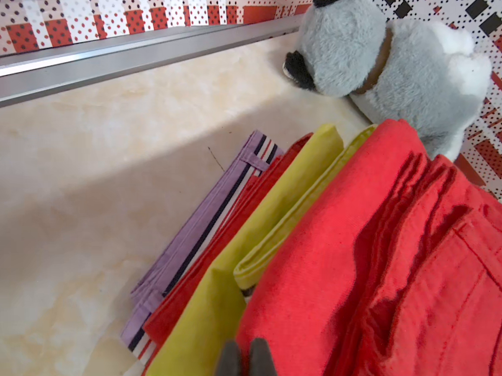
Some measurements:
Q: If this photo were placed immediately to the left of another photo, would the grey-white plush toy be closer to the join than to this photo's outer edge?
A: Yes.
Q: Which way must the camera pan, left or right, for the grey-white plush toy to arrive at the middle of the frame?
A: Right.
